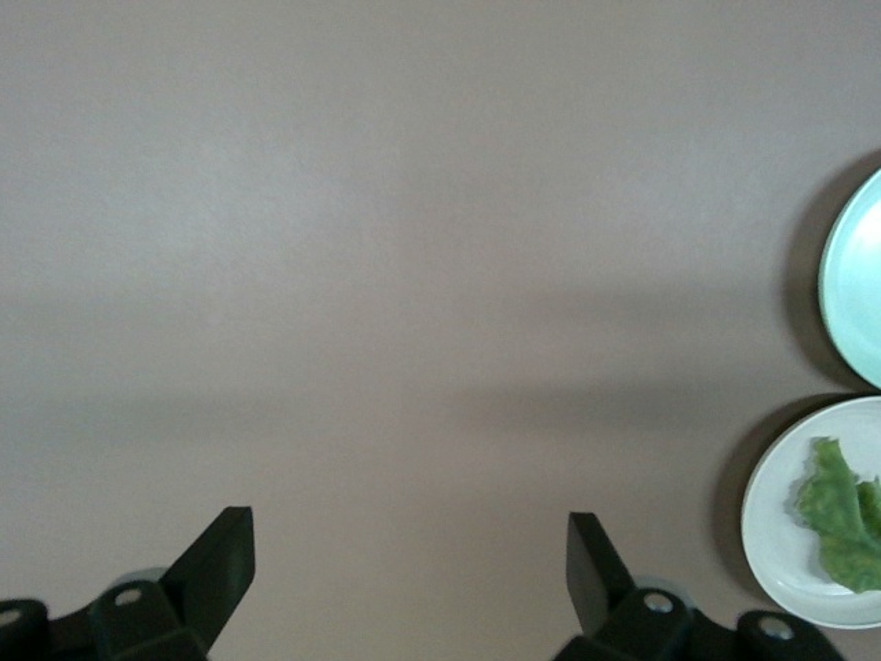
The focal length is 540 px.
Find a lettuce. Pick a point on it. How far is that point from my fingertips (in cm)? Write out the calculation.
Where the fingertips would meet: at (411, 538), depth ≈ 16.4 cm
Lettuce: at (843, 514), depth ≈ 40.9 cm
Forward = object depth - fingertip depth = 40.9 - 16.4 = 24.5 cm
Right of the fingertips ≈ 31.8 cm
Down from the fingertips ≈ 7.5 cm
Straight-line distance = √(forward² + right² + down²) = √(24.5² + 31.8² + 7.5²) = 40.8 cm
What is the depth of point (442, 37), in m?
0.38
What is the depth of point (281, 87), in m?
0.38
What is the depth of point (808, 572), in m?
0.45
